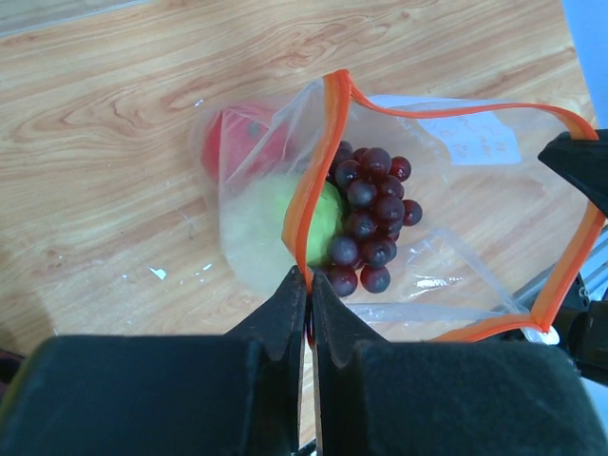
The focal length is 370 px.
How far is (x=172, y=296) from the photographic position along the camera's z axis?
13.17 inches

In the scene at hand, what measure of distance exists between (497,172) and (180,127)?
38.0cm

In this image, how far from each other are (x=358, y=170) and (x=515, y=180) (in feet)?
1.042

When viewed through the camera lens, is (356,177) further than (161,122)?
No

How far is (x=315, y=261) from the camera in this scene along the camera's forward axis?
0.258 meters

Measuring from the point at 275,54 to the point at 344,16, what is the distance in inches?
3.64

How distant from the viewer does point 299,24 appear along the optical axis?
37.5 cm

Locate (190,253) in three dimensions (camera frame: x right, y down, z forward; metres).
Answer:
(-0.109, 0.020, 0.340)

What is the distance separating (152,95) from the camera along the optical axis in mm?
328

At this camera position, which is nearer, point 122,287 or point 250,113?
point 122,287

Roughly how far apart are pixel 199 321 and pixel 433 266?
0.267 m

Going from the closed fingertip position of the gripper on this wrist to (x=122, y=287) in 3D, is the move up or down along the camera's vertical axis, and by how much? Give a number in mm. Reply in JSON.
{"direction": "down", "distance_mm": 30}

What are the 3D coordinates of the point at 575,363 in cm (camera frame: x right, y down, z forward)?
(28.8, 14.3, 39.7)

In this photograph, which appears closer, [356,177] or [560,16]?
[356,177]

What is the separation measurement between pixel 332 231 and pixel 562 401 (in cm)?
22.7

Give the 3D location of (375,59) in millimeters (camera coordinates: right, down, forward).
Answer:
(73, -190, 407)

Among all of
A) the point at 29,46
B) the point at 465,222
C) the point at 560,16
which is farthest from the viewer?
the point at 560,16

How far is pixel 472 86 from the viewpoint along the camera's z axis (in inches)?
17.91

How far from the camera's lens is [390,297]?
417 mm

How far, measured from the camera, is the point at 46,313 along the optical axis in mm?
300

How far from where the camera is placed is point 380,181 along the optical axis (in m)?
0.257

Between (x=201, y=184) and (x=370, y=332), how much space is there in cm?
28.9

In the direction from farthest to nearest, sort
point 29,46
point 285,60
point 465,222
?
point 465,222
point 285,60
point 29,46

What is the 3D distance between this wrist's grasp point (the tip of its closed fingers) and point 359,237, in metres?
0.110

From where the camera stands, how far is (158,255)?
0.331 meters

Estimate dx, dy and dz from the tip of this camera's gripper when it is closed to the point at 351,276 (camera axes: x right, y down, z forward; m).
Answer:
(0.029, 0.012, 0.100)

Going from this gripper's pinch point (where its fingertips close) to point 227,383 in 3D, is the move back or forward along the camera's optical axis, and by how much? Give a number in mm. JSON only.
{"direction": "back", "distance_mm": 115}
